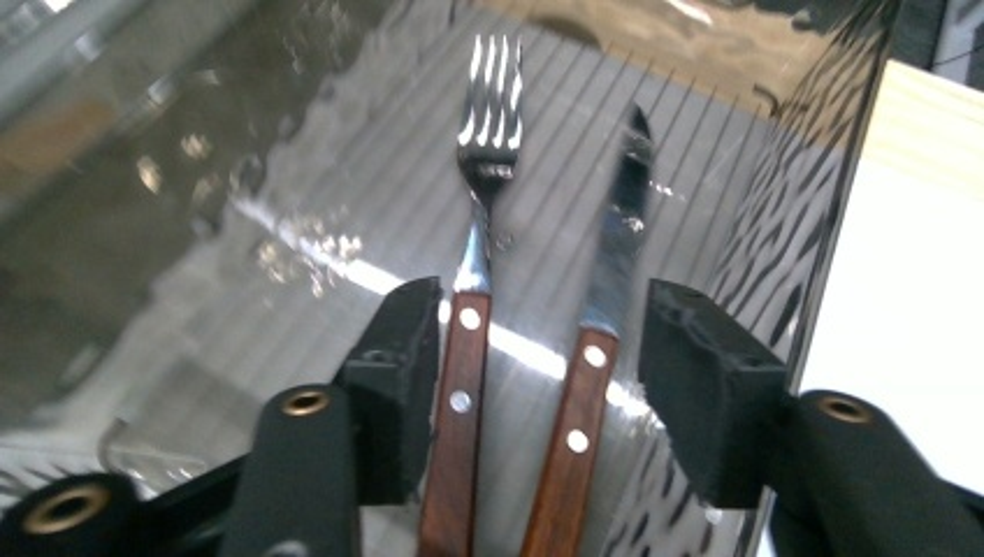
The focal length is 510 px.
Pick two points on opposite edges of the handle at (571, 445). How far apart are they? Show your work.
True size: about 1.3 cm
Opposite edges: (551, 441), (594, 451)
Size in pixels = sqrt((594 - 551)^2 + (451 - 441)^2) = 44 px
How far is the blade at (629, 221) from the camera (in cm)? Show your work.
True size: about 1.6 cm
Opposite edges: (603, 216), (644, 225)
Size in pixels = sqrt((644 - 603)^2 + (225 - 216)^2) = 42 px
Depth = focal length * true size / size in pixels = 510 * 1.6 / 42 = 19.4 cm
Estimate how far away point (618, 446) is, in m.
0.161
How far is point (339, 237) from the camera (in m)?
0.184
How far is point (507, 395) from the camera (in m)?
0.166
